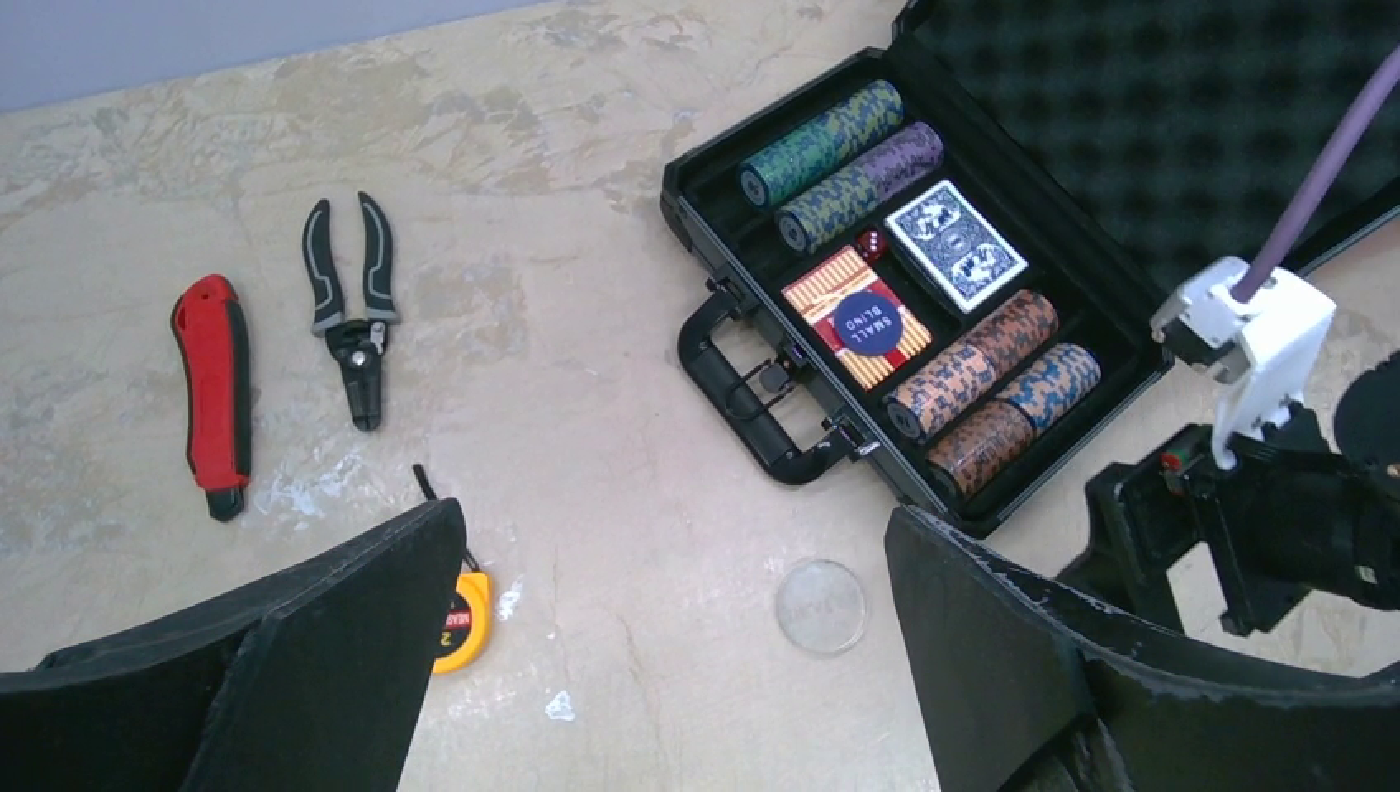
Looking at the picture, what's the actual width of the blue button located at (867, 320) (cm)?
Approximately 4.8 cm.
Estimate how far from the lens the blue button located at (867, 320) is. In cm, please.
About 49.1 cm from the camera.
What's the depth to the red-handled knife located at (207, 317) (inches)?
18.0 in or so.
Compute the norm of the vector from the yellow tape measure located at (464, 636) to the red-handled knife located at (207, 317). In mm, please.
Just about 267 mm.
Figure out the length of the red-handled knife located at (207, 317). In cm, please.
15.8 cm.
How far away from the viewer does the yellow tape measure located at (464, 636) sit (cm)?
It's about 41.4 cm away.
